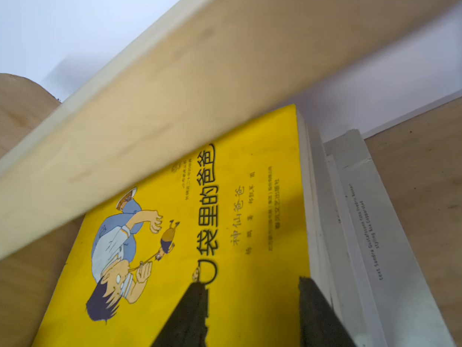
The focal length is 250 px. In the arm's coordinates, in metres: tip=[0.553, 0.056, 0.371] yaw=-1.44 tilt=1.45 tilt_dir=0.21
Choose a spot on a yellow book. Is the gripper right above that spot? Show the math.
Yellow book: at (224, 242)
Where the gripper would land: (264, 308)
Offset right in the picture ≈ -0.017 m
Offset up in the picture ≈ 0.031 m
Picture right, in the arm's axes = (cos(yaw), sin(yaw)) = (cos(-1.44), sin(-1.44)) = (0.130, -0.991)
Picture up, in the arm's axes = (-sin(yaw), cos(yaw)) = (0.991, 0.130)
Move = offset right · picture right + offset up · picture up = -0.017 · (0.130, -0.991) + 0.031 · (0.991, 0.130) = (0.029, 0.021) m
New position = tip + move = (0.553, 0.056) + (0.029, 0.021) = (0.582, 0.077) m
Length of the move = √(0.029² + 0.021²) = 0.036 m
Lined up (within 0.02 m)? 0.036 ≥ 0.02, so no
